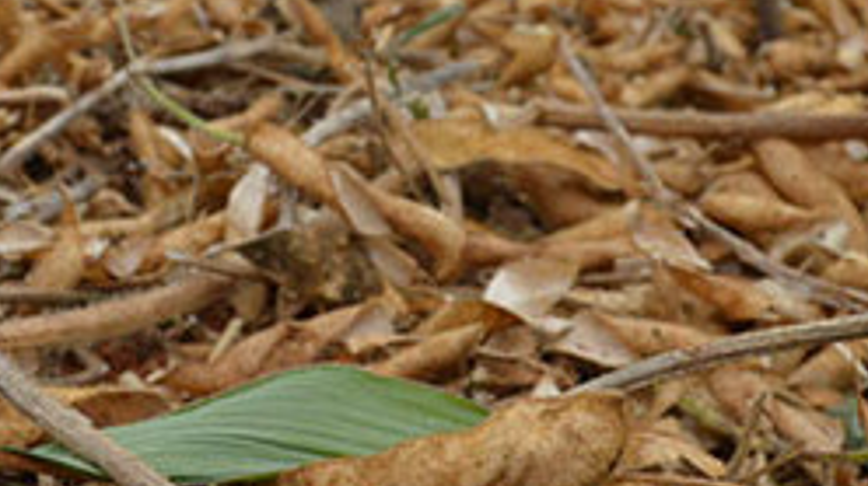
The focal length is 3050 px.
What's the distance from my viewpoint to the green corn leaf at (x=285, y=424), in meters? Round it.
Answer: That's 0.34 m.
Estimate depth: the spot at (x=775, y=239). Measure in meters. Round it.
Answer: Maybe 0.48 m.
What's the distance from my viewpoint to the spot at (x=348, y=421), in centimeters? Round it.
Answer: Roughly 34 cm.
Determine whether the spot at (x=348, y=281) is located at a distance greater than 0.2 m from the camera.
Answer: Yes
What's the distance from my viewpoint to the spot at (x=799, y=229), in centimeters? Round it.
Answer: That's 49 cm.
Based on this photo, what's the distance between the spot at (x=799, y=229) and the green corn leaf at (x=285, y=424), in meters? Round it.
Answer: Somewhere around 0.17 m.
